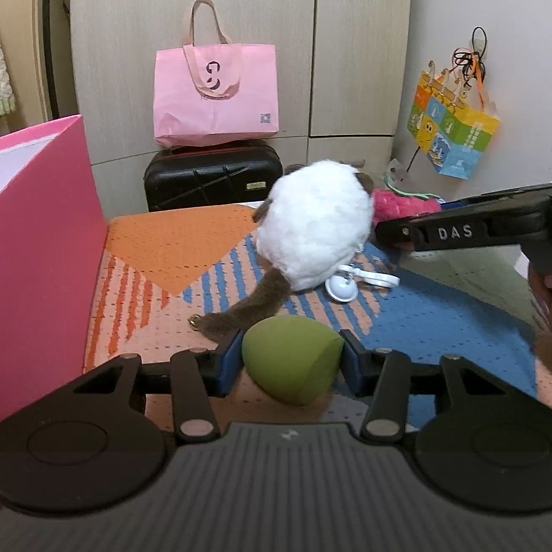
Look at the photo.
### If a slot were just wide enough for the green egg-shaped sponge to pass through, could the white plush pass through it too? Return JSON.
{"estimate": "no"}

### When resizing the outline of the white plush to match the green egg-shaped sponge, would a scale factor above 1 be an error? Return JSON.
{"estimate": "yes"}

